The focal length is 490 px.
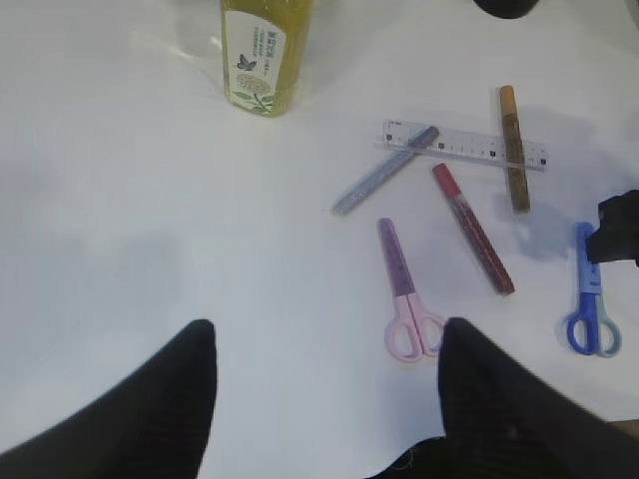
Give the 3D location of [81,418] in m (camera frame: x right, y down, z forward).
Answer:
(-0.037, 0.030, 0.076)

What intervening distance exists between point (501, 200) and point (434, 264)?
94 mm

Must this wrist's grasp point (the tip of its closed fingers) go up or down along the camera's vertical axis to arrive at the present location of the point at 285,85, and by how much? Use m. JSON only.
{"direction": "up", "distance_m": 0.143}

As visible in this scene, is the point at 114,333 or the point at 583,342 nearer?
the point at 114,333

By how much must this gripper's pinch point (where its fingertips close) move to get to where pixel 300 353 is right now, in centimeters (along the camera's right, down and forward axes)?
(-1.8, 7.2, 26.8)

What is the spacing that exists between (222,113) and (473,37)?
0.27 m

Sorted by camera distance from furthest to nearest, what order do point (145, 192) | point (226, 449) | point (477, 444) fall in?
1. point (145, 192)
2. point (226, 449)
3. point (477, 444)

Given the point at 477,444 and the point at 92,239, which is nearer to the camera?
the point at 477,444

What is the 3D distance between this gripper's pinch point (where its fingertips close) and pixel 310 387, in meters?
0.28

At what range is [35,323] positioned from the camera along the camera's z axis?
36.5cm

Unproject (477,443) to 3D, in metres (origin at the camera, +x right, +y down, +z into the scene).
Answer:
(0.031, 0.043, 0.096)

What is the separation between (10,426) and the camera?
13.52 inches

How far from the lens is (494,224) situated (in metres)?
0.45

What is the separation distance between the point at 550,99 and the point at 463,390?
474mm

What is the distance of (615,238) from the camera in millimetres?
374

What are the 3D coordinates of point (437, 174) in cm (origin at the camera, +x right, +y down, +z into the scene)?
(10.7, -4.5, 44.8)

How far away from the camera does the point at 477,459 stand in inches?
3.80

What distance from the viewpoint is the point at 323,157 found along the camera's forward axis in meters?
0.44

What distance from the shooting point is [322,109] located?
0.46m

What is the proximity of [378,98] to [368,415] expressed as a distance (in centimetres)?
28.3

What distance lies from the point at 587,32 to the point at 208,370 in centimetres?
57.8

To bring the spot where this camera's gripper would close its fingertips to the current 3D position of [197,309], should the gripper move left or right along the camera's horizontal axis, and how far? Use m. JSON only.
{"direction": "left", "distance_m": 0.099}

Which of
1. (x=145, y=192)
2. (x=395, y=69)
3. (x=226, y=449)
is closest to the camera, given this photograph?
(x=226, y=449)

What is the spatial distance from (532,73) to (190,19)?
0.34 m

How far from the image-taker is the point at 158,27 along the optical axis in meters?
0.45

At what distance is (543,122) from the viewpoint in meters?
0.49

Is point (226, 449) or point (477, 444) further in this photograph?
point (226, 449)
